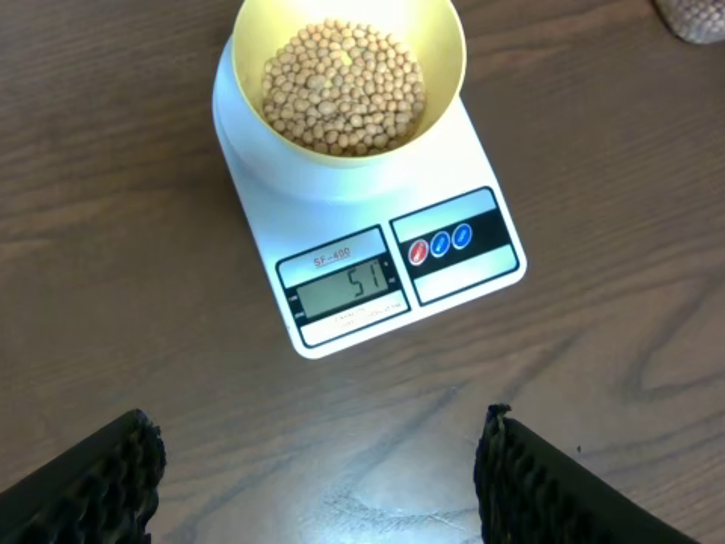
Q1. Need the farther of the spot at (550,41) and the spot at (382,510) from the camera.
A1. the spot at (550,41)

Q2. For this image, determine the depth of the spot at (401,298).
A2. 29.6 cm

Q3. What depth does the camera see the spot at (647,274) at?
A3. 33.1 cm

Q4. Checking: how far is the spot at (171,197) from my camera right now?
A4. 30.8 cm

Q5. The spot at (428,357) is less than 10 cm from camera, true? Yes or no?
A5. no

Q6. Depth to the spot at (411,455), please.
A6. 29.7 cm

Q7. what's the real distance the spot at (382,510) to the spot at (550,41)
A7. 33.1 cm

